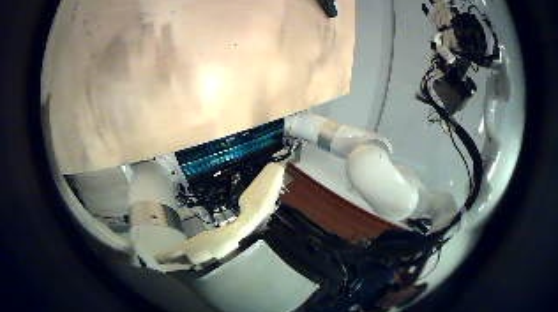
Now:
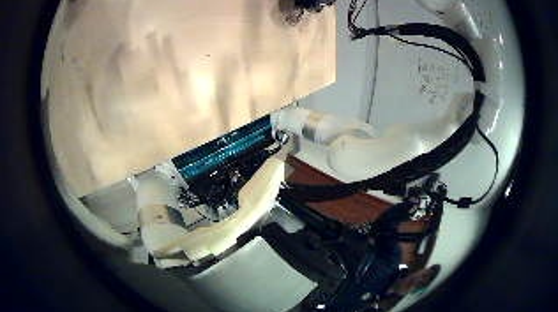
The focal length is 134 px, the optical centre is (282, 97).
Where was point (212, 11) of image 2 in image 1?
[241, 1]
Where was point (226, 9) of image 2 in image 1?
[255, 2]
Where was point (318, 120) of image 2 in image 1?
[335, 130]
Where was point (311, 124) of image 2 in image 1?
[327, 132]
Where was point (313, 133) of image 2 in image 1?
[329, 142]
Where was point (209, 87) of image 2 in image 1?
[227, 80]
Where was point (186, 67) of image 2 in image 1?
[205, 55]
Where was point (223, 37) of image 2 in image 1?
[248, 30]
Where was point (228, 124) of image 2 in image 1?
[241, 123]
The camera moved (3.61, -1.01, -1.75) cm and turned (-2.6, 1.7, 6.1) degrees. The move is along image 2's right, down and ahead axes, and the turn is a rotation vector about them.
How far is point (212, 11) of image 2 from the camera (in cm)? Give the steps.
In image 1: (241, 1)
Lens distortion: too large to triangulate
Estimated depth ≈ 22.2 cm
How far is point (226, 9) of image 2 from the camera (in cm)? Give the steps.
In image 1: (255, 2)
Lens distortion: too large to triangulate
Estimated depth ≈ 24.3 cm
